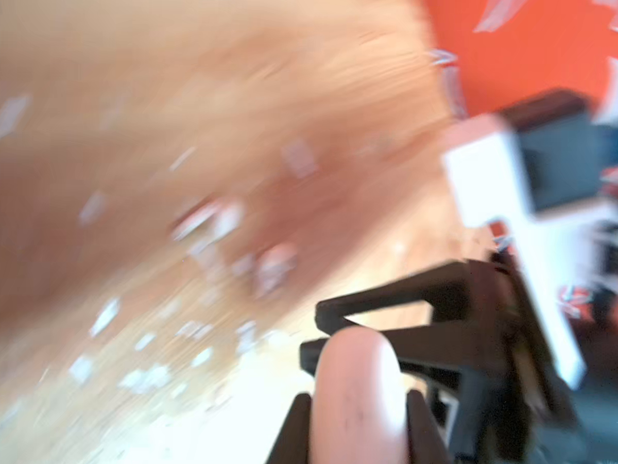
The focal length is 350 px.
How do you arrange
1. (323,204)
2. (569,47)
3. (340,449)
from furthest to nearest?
(569,47) → (323,204) → (340,449)

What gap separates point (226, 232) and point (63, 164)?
80 millimetres

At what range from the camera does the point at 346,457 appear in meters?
0.073

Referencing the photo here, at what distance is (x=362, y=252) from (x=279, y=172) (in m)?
0.103

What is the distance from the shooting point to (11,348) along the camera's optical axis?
0.142m

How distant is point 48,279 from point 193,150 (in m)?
0.087

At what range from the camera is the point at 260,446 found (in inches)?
8.04

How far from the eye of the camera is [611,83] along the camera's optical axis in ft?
1.495

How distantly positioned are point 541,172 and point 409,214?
264mm

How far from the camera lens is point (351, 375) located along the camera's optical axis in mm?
82

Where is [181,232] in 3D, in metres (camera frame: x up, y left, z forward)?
(0.001, 0.065, 0.191)

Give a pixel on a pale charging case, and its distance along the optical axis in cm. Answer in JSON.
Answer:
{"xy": [355, 450], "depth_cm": 7.3}

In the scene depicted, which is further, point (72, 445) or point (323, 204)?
point (323, 204)

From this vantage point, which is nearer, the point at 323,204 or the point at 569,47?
the point at 323,204

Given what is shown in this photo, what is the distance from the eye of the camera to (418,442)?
77mm

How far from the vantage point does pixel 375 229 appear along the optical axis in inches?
12.62

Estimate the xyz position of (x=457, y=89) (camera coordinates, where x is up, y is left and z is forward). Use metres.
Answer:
(0.243, -0.272, 0.591)

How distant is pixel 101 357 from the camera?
0.160 m
